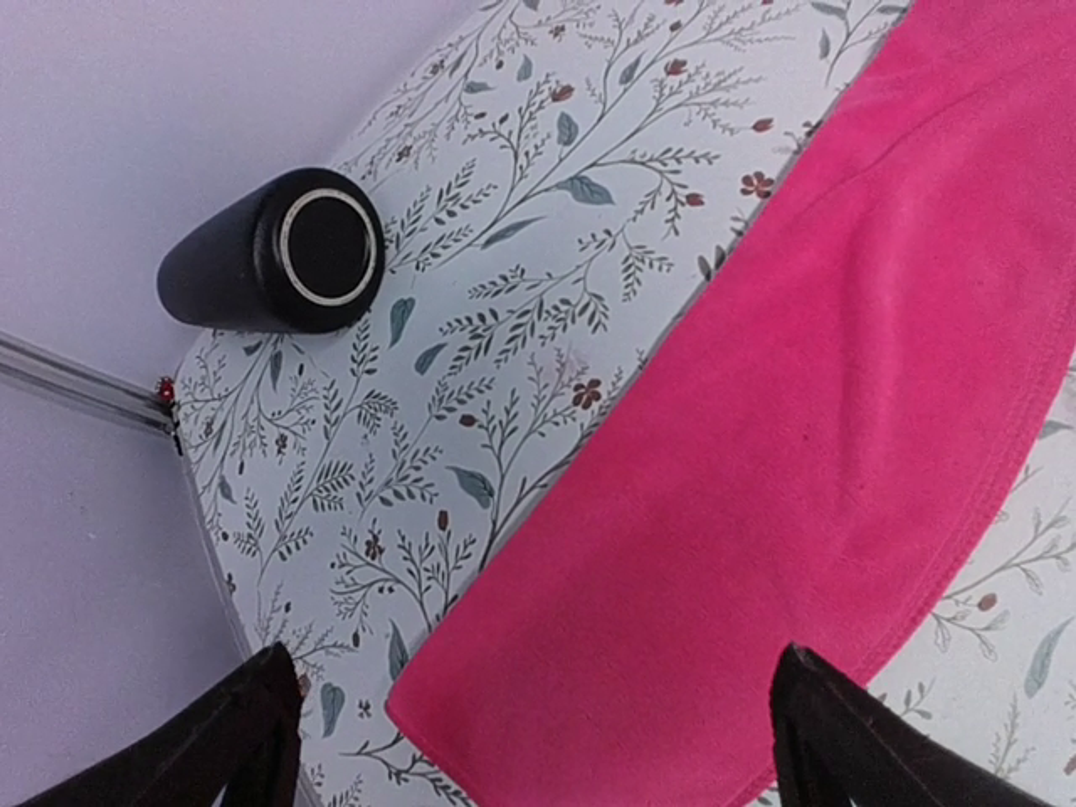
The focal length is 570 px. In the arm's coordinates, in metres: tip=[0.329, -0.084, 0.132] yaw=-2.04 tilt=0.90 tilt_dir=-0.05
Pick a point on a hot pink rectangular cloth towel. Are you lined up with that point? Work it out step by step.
Hot pink rectangular cloth towel: pixel (816, 449)
Where the gripper would land if lowered vertically: (689, 636)
Offset right in the image: about 0.053 m
Offset up in the image: about 0.065 m
Image right, in the arm's axes = (cos(yaw), sin(yaw)) = (cos(-2.04), sin(-2.04)) = (-0.452, -0.892)
Image up, in the arm's axes = (-sin(yaw), cos(yaw)) = (0.892, -0.452)
Move = offset right * image right + offset up * image up = 0.053 * (-0.452, -0.892) + 0.065 * (0.892, -0.452) = (0.034, -0.077) m
Goal = tip + move = (0.329, -0.084) + (0.034, -0.077) = (0.363, -0.161) m
Distance to move = sqrt(0.034^2 + (-0.077)^2) = 0.084 m
Lined up (within 0.02 m)? 0.084 >= 0.02, so no
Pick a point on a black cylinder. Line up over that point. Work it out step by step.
Black cylinder: pixel (290, 259)
Where the gripper would land if lowered vertically: (689, 636)
Offset right in the image: about -0.176 m
Offset up in the image: about 0.182 m
Image right, in the arm's axes = (cos(yaw), sin(yaw)) = (cos(-2.04), sin(-2.04)) = (-0.452, -0.892)
Image up, in the arm's axes = (-sin(yaw), cos(yaw)) = (0.892, -0.452)
Move = offset right * image right + offset up * image up = -0.176 * (-0.452, -0.892) + 0.182 * (0.892, -0.452) = (0.242, 0.075) m
Goal = tip + move = (0.329, -0.084) + (0.242, 0.075) = (0.571, -0.009) m
Distance to move = sqrt(0.242^2 + 0.075^2) = 0.253 m
Lined up already (within 0.02 m)? 0.253 >= 0.02, so no
